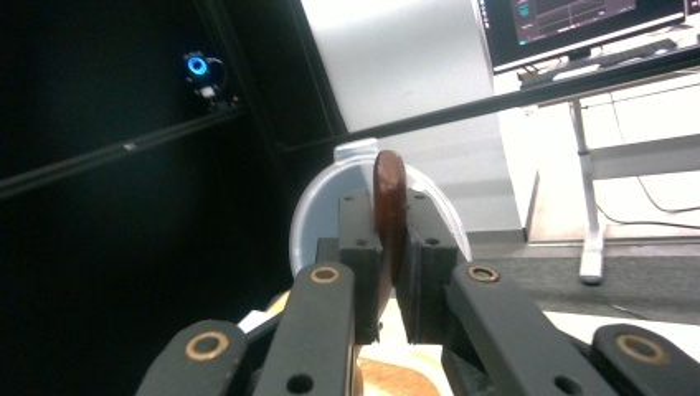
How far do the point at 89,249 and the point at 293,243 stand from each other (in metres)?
0.980

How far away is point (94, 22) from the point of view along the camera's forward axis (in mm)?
1086

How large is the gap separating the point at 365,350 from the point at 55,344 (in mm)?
1058

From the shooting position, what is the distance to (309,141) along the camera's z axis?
151.7cm

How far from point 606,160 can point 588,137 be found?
0.121 meters

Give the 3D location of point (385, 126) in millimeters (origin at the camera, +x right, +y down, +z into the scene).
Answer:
(122, -241, 1216)

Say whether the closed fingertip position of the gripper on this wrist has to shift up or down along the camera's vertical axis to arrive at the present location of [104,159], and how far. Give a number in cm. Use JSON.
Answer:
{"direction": "up", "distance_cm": 11.9}

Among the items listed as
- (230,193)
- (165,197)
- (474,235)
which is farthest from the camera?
(474,235)

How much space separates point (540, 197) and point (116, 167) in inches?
83.49

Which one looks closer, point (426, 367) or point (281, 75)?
point (426, 367)

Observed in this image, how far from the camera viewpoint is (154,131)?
119.4 cm

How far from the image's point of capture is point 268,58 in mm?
1450

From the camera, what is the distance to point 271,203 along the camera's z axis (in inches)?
60.56

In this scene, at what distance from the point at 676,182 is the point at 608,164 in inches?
24.30

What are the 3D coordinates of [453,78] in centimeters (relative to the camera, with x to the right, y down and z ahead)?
(45.9, -52.7, 158.3)

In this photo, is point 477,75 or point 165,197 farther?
point 477,75

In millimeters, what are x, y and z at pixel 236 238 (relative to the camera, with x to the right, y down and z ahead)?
(-448, 163, 1430)

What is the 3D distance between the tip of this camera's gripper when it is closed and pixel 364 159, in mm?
169

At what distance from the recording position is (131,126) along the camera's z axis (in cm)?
113.8

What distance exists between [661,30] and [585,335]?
145.2cm

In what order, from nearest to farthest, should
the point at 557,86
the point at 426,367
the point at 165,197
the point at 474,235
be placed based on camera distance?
the point at 426,367, the point at 557,86, the point at 165,197, the point at 474,235

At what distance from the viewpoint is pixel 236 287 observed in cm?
141.4

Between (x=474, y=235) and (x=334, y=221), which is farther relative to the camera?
(x=474, y=235)

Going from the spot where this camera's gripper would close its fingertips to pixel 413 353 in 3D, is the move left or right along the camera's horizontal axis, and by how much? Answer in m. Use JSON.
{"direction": "right", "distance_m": 0.036}

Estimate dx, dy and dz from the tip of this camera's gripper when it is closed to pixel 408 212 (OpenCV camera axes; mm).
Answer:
(6, -3, -19)

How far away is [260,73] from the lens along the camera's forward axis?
4.834ft

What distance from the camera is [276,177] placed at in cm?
151.0
